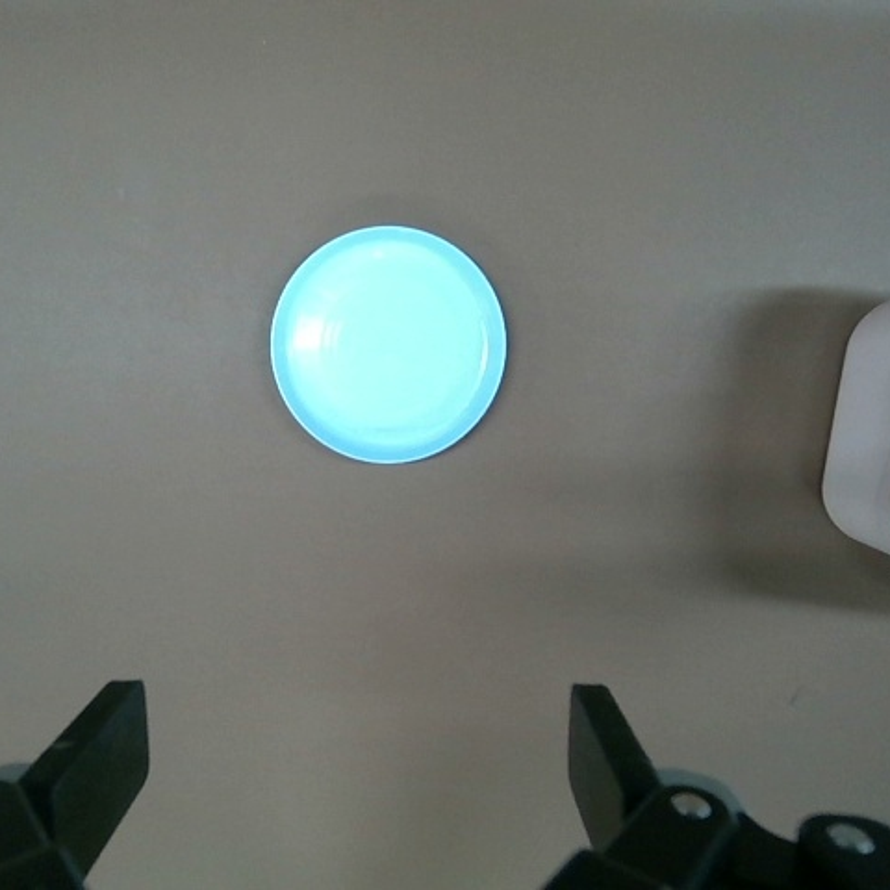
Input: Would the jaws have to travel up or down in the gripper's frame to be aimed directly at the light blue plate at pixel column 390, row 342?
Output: Up.
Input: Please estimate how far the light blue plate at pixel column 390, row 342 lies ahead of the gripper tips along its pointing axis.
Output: Roughly 42.7 cm.
